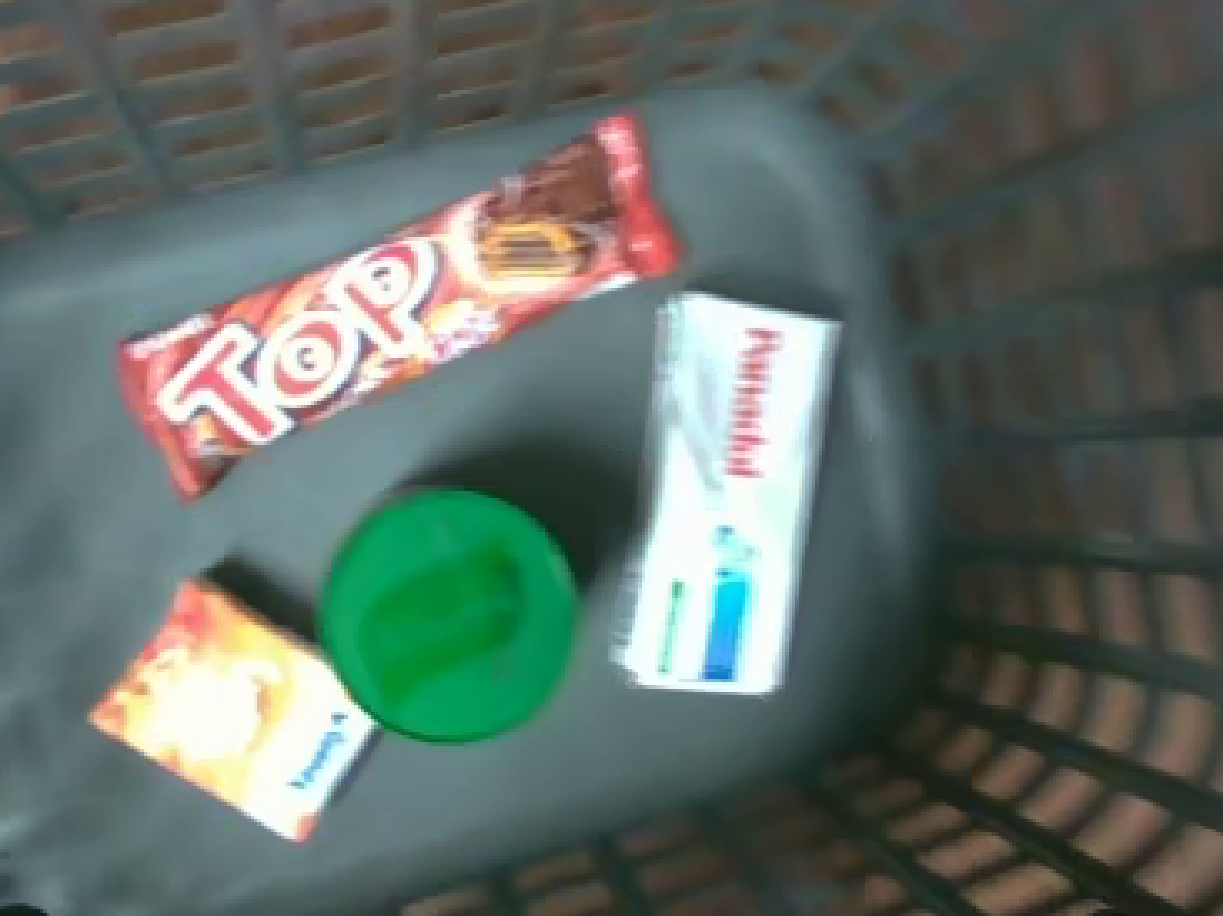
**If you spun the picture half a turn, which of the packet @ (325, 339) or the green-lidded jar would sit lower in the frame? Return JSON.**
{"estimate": "the packet"}

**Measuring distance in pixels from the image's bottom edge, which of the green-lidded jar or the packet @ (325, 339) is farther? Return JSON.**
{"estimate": "the packet"}

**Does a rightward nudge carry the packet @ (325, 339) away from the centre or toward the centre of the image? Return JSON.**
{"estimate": "toward the centre"}

